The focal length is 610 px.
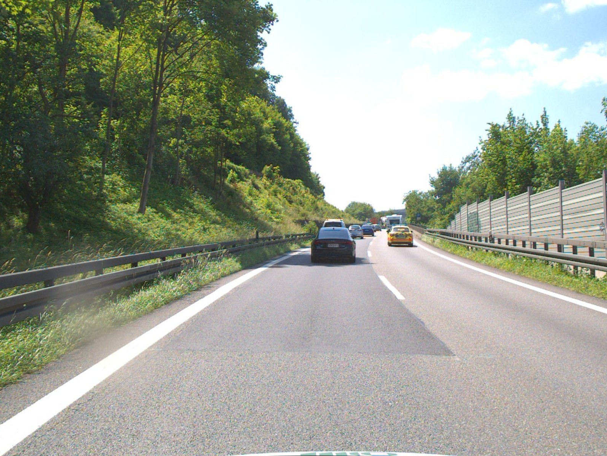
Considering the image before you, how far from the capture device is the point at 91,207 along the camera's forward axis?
102 feet

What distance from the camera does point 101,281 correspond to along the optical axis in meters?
9.83

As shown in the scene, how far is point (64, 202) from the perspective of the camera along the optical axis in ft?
98.7

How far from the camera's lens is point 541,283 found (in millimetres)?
18053

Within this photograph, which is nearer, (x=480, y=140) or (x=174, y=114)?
(x=480, y=140)

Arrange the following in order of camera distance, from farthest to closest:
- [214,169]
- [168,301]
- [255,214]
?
[214,169] > [255,214] > [168,301]

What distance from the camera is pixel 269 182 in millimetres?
67806

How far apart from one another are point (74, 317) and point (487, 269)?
1734 cm

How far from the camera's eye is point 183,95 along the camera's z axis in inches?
1666

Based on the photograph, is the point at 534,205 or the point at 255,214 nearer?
the point at 534,205

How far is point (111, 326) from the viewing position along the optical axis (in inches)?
346

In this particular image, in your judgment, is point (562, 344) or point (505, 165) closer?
point (562, 344)

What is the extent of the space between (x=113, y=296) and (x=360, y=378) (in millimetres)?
5917

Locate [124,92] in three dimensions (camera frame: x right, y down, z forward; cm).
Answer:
(-1179, -850, 4057)

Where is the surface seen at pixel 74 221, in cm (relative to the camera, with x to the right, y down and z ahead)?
(-1033, -27, 2784)

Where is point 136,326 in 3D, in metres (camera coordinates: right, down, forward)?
(-2.49, 1.40, 9.18)

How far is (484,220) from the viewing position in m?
36.9

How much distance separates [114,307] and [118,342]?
175 centimetres

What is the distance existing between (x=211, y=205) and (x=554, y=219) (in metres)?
26.1

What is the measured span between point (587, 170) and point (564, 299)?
15.9 meters

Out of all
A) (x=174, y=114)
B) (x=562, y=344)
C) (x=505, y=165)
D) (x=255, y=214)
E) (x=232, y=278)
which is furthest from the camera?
(x=255, y=214)

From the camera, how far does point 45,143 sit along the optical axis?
2103 centimetres

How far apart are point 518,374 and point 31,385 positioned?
4.93m
